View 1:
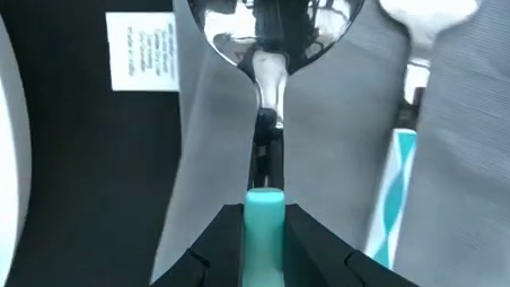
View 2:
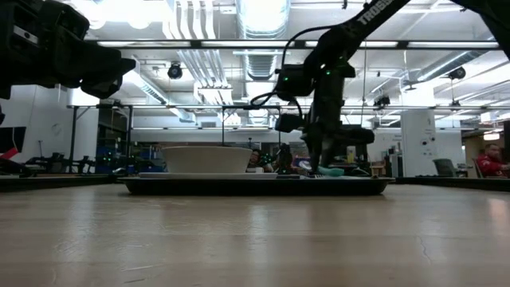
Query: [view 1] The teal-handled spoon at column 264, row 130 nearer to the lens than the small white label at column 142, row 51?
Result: Yes
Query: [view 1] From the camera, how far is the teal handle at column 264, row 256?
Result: 9.5 cm
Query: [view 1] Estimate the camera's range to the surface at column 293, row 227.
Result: 8.9 cm
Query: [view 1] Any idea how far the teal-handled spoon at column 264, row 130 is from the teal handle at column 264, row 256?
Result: 3.3 cm
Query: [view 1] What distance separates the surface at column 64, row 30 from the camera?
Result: 12.2 cm
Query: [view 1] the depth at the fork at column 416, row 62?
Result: 11.2 cm
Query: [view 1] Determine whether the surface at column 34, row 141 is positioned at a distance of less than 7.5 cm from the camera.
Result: No
